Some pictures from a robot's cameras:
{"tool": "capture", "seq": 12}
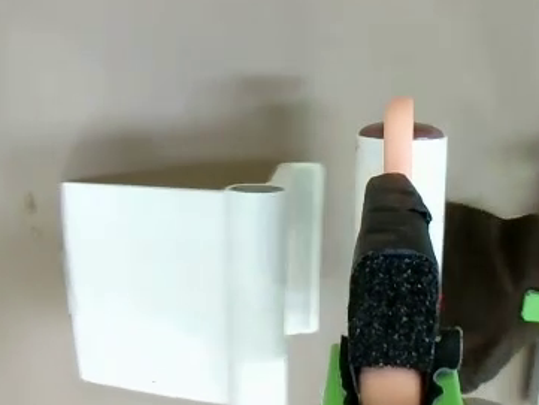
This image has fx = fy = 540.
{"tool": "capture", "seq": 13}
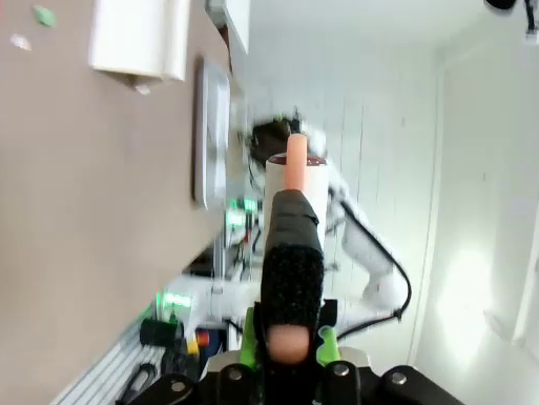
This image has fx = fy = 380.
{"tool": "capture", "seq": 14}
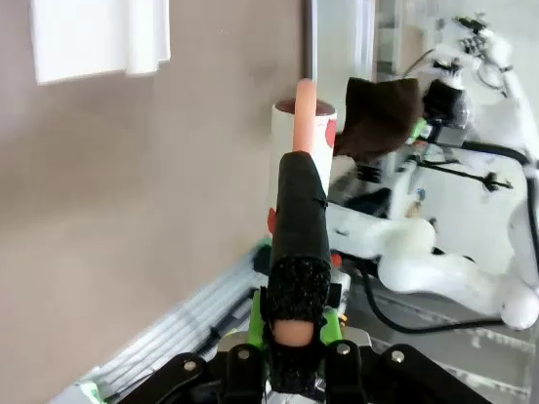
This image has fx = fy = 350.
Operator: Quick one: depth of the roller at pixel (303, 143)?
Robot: Approx. 183mm.
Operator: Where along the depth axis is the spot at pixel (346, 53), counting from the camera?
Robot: Approx. 743mm.
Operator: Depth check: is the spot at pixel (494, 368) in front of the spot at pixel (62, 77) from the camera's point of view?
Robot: No.
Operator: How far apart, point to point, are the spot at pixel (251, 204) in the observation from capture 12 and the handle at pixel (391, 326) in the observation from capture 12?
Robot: Approx. 108mm.
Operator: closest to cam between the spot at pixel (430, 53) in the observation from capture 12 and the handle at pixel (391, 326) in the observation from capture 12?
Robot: The handle at pixel (391, 326) in the observation from capture 12.
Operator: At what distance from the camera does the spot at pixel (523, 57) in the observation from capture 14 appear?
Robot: Approx. 2462mm.
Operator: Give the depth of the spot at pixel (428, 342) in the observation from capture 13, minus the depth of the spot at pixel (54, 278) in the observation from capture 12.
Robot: 3293mm.
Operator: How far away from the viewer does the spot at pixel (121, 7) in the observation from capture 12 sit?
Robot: Approx. 248mm.
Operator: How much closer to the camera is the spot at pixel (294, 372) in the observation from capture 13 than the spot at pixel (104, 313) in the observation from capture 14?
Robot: 269mm.
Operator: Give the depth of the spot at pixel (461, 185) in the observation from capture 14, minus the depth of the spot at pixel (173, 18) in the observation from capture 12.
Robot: 3074mm.
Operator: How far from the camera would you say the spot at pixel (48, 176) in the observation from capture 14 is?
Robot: Approx. 283mm.
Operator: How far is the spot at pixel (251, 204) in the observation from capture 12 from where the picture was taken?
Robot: Approx. 209mm.
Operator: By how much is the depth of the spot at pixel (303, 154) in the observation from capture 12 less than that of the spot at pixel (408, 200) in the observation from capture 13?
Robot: 3422mm.
